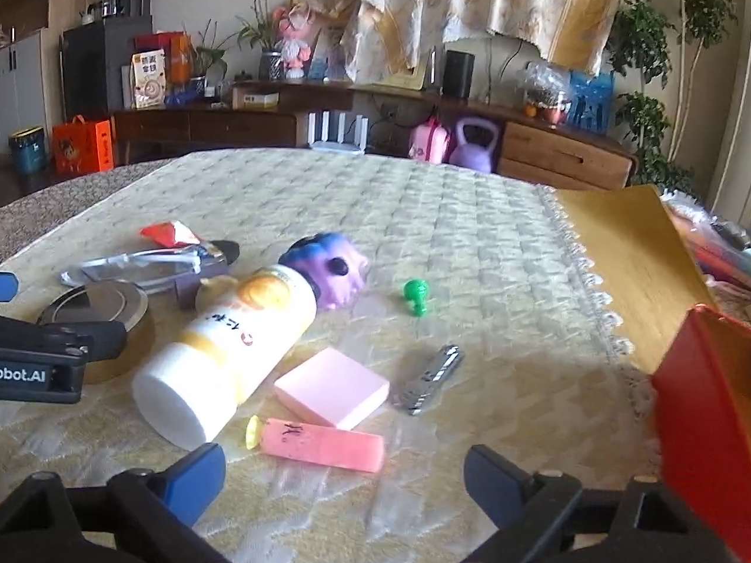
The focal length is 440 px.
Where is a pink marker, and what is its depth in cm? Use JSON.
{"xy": [321, 436], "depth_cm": 18.5}
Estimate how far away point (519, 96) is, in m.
1.54
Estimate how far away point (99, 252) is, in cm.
33.3
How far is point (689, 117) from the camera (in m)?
1.14
